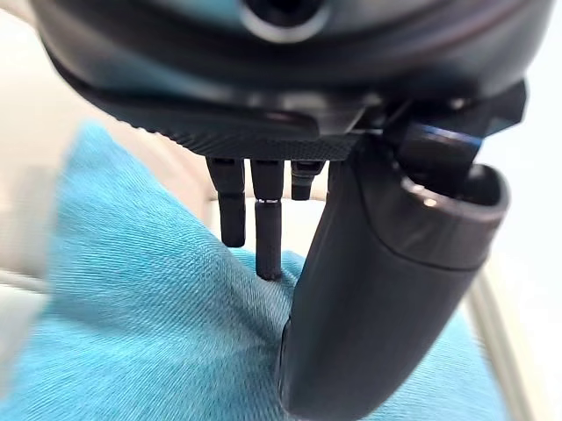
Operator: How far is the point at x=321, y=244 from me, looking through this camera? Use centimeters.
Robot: about 7 cm
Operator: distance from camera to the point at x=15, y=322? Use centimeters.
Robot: about 14 cm
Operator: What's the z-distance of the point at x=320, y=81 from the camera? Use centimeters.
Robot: about 5 cm
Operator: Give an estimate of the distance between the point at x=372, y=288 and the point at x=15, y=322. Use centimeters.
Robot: about 20 cm
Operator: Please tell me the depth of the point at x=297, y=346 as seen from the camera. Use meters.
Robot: about 0.08 m
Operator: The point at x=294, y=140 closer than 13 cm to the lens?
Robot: yep
